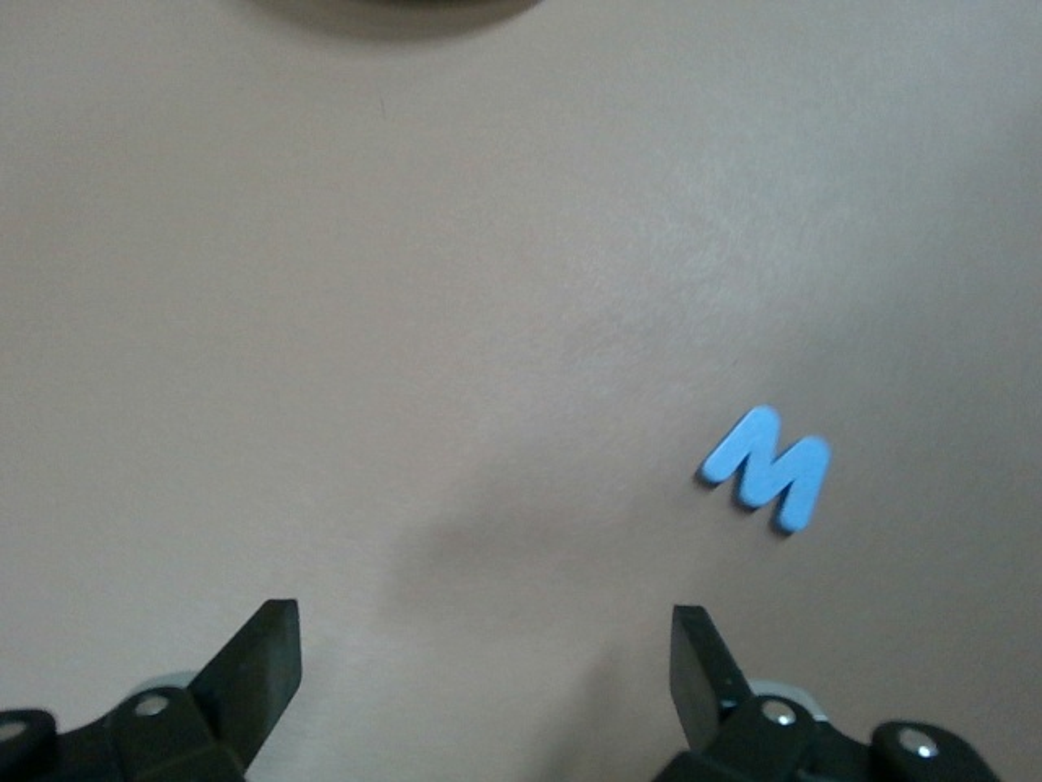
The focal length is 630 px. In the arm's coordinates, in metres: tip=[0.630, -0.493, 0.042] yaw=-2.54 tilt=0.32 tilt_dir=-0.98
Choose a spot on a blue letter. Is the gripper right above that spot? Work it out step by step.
Blue letter: at (793, 476)
Spot straight below the gripper: (495, 616)
Error right in the picture ≈ 0.100 m
Error up in the picture ≈ 0.044 m
Picture right, in the arm's axes = (cos(yaw), sin(yaw)) = (cos(-2.54), sin(-2.54)) = (-0.824, -0.566)
Picture up, in the arm's axes = (-sin(yaw), cos(yaw)) = (0.566, -0.824)
Move = error right × picture right + error up × picture up = 0.100 × (-0.824, -0.566) + 0.044 × (0.566, -0.824) = (-0.057, -0.093) m
Goal = tip + move = (0.630, -0.493) + (-0.057, -0.093) = (0.573, -0.586) m
Distance to move = √((-0.057)² + (-0.093)²) = 0.109 m
Lined up (within 0.02 m)? 0.109 ≥ 0.02, so no
